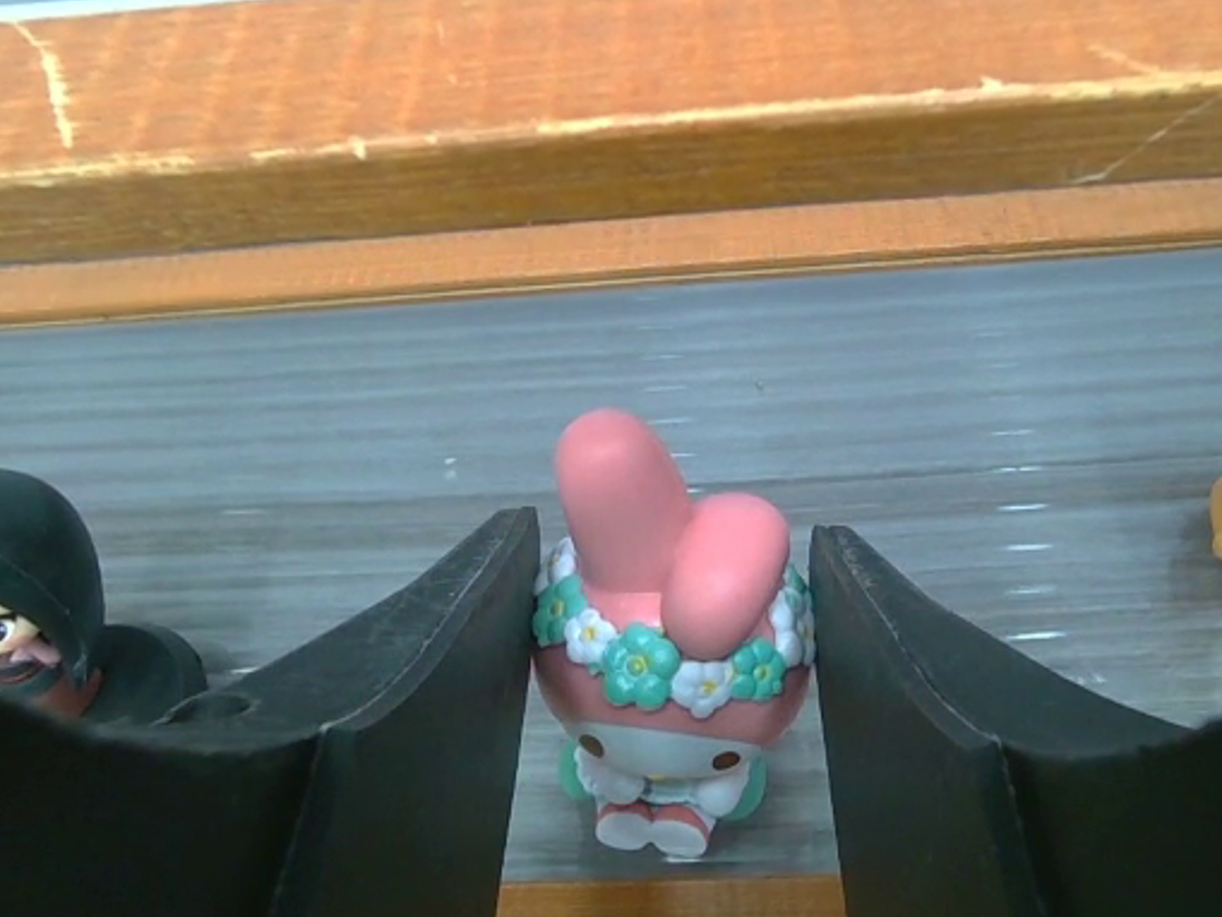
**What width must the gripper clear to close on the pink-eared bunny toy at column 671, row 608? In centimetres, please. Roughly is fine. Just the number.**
4

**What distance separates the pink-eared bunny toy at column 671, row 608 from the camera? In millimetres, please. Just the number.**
122

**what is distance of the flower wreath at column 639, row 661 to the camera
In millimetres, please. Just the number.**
123

